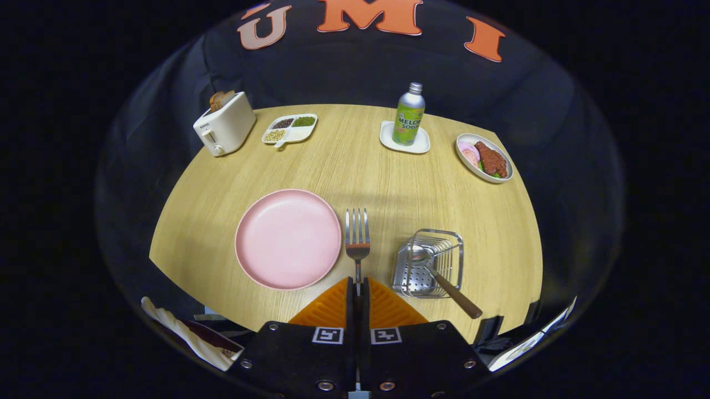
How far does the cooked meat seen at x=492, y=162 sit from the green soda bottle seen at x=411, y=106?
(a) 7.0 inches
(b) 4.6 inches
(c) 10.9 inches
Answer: c
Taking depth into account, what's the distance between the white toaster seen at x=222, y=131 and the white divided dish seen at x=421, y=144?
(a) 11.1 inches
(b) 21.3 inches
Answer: b
